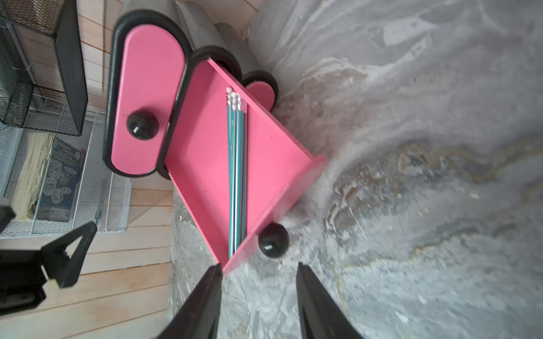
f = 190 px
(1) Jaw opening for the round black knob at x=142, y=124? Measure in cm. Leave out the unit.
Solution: 2.9
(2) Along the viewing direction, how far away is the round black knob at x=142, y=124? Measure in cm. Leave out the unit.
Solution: 20.1
